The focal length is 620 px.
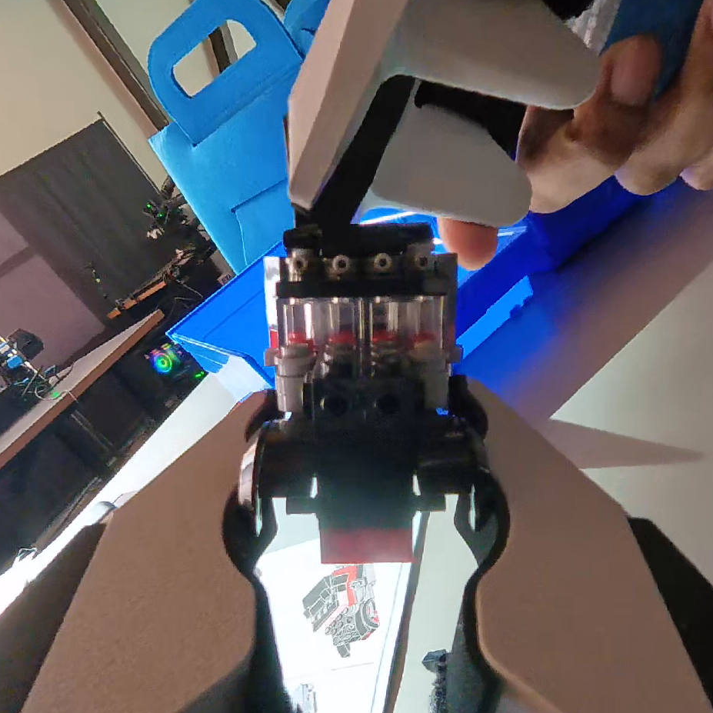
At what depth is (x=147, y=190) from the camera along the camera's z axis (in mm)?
4965

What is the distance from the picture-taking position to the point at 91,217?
456.0cm

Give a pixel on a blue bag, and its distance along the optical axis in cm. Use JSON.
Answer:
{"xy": [231, 119], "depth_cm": 75.7}

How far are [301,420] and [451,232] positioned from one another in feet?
0.440

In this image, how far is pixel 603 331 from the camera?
373 mm

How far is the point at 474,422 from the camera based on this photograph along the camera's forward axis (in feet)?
0.395

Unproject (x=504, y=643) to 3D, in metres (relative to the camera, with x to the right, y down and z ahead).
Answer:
(0.018, 0.035, 0.069)

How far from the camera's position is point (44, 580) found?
8.0 centimetres

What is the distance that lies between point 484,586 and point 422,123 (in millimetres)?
147

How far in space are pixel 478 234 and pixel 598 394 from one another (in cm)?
14.3

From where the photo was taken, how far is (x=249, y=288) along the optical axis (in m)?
0.645

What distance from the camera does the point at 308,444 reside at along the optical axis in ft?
0.329

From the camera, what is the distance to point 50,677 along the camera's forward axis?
6.6 cm

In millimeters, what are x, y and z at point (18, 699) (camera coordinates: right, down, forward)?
(-37, 38, 63)
